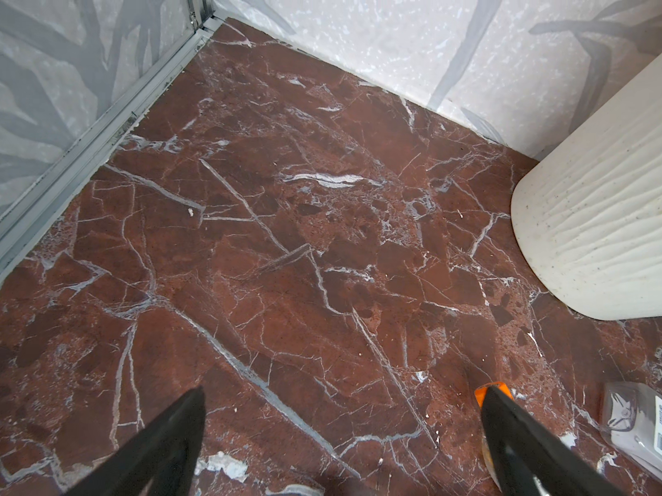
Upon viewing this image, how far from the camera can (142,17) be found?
1.219 ft

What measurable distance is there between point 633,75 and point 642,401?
0.366 meters

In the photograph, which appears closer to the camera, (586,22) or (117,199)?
(117,199)

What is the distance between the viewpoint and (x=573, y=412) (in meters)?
0.296

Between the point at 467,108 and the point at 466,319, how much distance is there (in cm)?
32.2

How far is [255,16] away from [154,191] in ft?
1.039

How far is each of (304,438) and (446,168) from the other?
352 mm

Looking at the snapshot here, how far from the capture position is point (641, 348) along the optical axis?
34.5 centimetres

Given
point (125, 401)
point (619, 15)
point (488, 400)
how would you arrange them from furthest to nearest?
point (619, 15) > point (125, 401) > point (488, 400)

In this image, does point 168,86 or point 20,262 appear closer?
point 20,262

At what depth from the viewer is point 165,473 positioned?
0.082 meters

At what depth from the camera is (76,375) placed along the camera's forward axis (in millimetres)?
225

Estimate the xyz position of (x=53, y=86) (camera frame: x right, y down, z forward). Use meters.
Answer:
(-0.290, -0.159, 0.304)

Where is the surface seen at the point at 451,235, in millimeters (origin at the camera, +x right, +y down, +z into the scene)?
(153, -15, 348)

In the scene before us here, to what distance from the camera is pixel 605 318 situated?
1.094ft

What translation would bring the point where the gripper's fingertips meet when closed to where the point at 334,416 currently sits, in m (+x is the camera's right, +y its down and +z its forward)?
(0.000, 0.090, 0.155)

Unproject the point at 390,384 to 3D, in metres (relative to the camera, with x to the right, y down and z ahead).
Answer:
(0.059, 0.124, 0.268)

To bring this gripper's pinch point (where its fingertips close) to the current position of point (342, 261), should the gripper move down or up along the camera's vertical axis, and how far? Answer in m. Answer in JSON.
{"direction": "up", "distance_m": 0.036}

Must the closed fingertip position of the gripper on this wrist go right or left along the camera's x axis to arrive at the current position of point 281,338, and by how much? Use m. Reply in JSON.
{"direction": "left", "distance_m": 0.049}

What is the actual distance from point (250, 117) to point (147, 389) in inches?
11.41

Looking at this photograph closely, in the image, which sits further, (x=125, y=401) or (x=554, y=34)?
(x=554, y=34)

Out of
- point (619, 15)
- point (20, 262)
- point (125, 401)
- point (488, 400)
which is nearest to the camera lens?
point (488, 400)

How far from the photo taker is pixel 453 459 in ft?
0.834

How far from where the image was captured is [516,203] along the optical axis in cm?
37.4

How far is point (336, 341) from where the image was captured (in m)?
0.273

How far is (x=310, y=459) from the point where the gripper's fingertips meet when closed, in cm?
18.2

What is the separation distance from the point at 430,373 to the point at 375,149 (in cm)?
26.6
